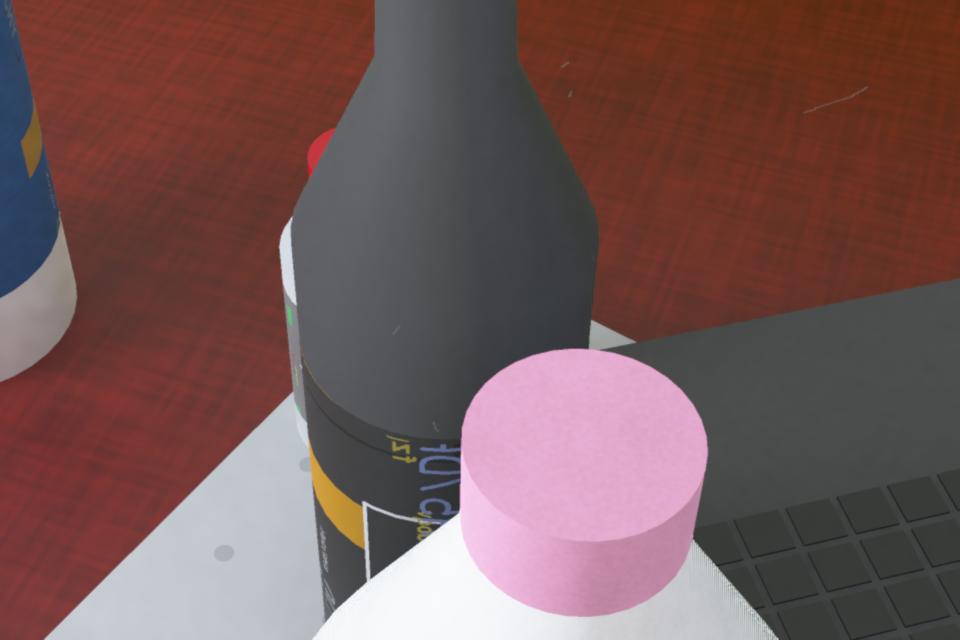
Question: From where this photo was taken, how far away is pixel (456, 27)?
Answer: around 34.4 cm

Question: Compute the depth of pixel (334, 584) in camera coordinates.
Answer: around 48.3 cm

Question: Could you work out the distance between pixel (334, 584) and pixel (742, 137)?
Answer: around 32.2 cm

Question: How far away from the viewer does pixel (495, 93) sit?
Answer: around 36.1 cm

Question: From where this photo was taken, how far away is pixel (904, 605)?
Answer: around 53.9 cm

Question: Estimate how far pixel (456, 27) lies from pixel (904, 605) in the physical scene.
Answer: around 28.7 cm

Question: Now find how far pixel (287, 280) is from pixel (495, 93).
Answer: around 19.2 cm

